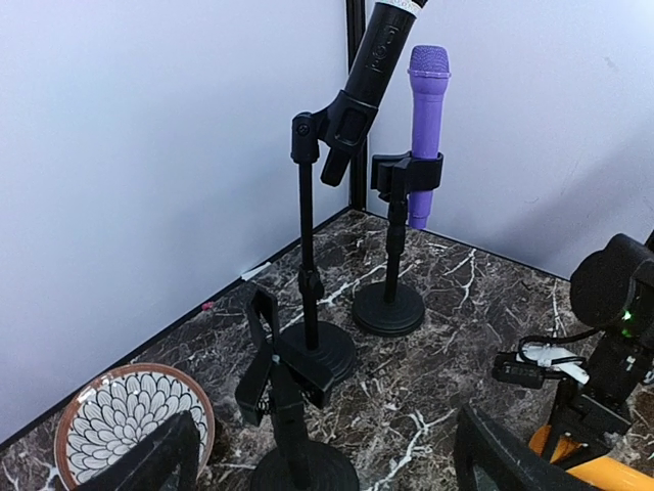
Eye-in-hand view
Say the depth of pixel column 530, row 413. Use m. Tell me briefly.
From the lens, pixel column 530, row 413 is about 0.338 meters away.

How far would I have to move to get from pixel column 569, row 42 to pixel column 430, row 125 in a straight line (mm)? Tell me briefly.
A string stretched from pixel column 569, row 42 to pixel column 430, row 125 would measure 356 millimeters.

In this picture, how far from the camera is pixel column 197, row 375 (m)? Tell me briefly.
Pixel column 197, row 375 is at a depth of 0.425 meters.

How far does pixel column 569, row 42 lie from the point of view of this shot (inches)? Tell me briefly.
The camera is separated from pixel column 569, row 42 by 16.2 inches.

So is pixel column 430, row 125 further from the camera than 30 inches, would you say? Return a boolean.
false

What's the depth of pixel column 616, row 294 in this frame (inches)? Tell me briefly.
Pixel column 616, row 294 lies at roughly 6.9 inches from the camera.

